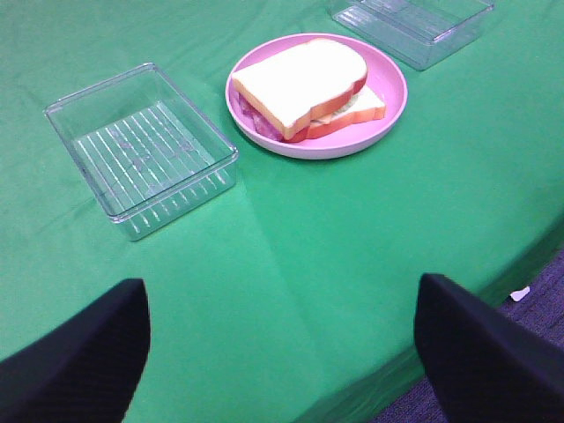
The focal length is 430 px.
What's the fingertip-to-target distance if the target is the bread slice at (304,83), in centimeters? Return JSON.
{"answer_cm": 40.7}
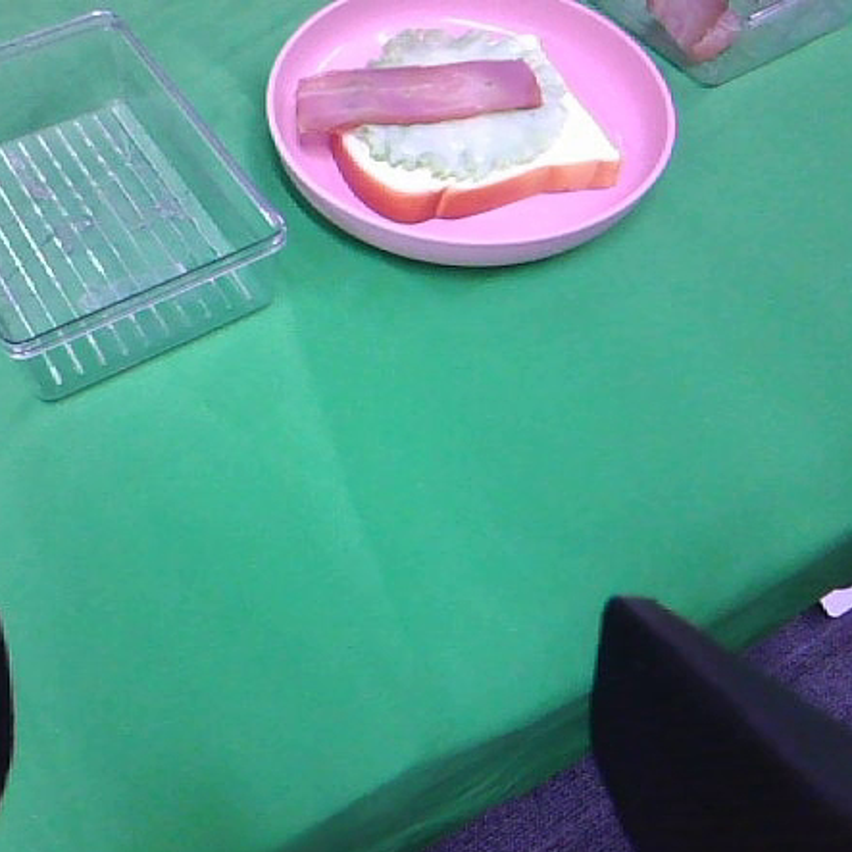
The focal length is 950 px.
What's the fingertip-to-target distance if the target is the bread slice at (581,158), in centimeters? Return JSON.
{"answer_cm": 42.5}
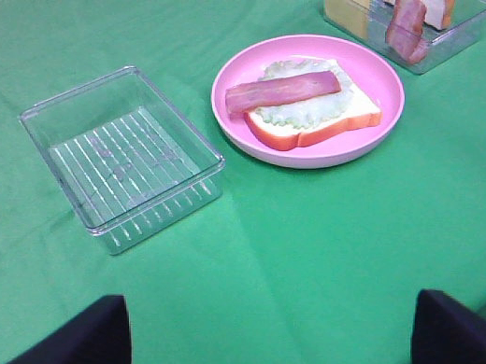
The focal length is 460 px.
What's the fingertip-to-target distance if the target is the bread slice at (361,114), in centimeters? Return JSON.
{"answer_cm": 40.8}
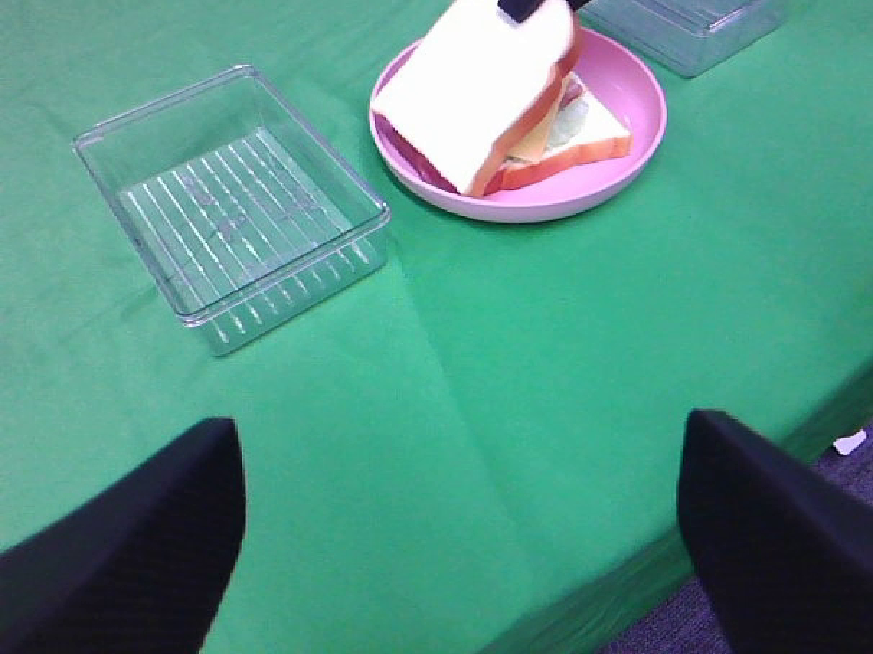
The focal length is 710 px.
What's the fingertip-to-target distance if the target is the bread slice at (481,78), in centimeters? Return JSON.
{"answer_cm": 38.1}
